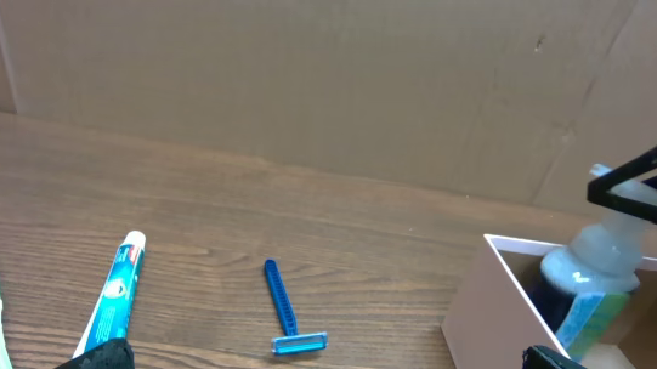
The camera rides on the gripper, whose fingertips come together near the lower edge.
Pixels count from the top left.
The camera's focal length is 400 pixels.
The depth of the blue handle is 35 centimetres.
The side of the gripper that the blue handle is on is the left.
In the pointing direction, the distance still to close between the jaws and the bottle at pixel 581,293 is 16 centimetres.
For alignment with the bottle at pixel 581,293, the direction of travel is right.
